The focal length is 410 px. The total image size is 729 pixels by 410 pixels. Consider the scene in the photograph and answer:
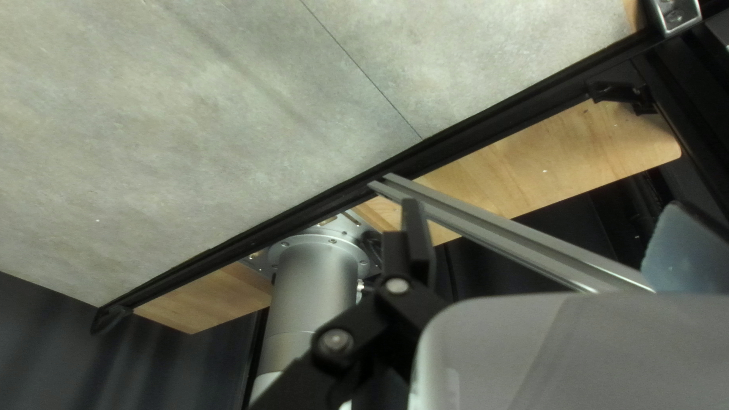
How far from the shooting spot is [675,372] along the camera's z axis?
0.216 feet

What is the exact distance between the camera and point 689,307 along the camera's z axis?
7.7cm

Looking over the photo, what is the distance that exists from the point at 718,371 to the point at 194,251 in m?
0.516

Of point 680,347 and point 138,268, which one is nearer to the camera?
point 680,347

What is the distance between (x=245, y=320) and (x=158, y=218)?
0.473 meters

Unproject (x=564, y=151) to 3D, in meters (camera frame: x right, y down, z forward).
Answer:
(0.179, -0.049, 0.360)

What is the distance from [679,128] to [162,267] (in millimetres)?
557

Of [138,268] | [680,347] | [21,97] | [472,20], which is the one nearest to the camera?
[680,347]

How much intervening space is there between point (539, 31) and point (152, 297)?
57.0 cm

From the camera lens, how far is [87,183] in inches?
16.45

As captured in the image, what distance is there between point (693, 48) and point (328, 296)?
35.6 cm

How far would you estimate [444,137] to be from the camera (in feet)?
1.122

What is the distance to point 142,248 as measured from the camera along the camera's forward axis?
0.509 metres

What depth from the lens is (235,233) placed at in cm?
47.2

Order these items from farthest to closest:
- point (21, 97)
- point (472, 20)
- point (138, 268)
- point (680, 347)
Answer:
point (138, 268) > point (21, 97) > point (472, 20) > point (680, 347)

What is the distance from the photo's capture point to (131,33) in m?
0.287

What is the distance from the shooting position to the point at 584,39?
274 millimetres

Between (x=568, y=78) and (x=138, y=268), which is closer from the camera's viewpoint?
(x=568, y=78)

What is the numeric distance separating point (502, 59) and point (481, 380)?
269 mm

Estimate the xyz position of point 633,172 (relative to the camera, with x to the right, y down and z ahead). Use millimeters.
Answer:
(249, -32, 373)

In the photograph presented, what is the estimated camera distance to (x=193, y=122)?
1.140 ft

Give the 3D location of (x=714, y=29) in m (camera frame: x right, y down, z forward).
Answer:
(0.211, -0.106, 0.243)

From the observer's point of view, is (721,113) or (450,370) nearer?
(450,370)
